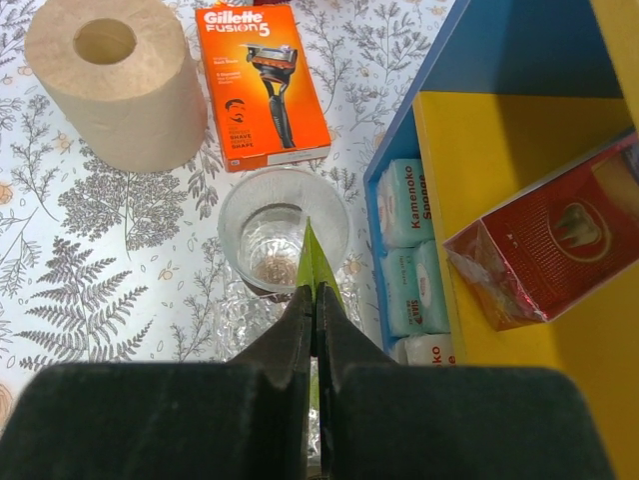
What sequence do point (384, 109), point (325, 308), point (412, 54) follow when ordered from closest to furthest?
point (325, 308) → point (384, 109) → point (412, 54)

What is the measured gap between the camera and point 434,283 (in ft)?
0.963

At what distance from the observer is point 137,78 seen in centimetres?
26.7

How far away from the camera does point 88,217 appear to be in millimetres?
339

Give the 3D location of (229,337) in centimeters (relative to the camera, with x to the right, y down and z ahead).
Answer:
(-7.5, 7.7, 32.5)

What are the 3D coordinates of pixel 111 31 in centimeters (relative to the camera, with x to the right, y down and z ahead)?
(-15.3, -15.6, 28.5)

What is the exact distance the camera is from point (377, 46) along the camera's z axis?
44.4cm

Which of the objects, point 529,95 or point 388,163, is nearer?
point 529,95

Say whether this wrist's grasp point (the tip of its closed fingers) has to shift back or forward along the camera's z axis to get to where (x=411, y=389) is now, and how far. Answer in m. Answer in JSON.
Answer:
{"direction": "back", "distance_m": 0.116}

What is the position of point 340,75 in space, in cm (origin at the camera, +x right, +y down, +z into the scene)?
(2.3, -18.3, 42.4)

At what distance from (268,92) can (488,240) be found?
0.909 feet

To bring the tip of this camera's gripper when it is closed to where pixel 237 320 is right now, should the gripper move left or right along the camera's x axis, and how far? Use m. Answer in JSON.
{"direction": "left", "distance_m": 0.068}

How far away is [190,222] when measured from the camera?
0.350m

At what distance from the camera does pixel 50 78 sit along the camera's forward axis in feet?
0.842

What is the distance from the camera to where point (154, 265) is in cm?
33.4

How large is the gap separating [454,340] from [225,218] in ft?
0.498

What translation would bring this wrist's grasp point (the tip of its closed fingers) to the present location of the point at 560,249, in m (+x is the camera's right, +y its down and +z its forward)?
(0.115, -0.017, 0.035)

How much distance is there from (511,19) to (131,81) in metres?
0.237

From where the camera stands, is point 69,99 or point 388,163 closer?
point 69,99

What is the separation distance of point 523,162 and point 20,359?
389 mm

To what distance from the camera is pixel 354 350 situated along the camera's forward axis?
0.086 meters

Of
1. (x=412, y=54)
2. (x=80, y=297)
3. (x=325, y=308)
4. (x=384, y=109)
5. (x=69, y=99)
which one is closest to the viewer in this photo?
(x=325, y=308)

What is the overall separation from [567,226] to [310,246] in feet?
0.431

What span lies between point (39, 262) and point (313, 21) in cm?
37.0

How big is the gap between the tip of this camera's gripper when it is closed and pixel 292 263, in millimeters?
201

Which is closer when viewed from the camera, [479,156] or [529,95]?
[479,156]

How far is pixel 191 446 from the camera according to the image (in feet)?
0.099
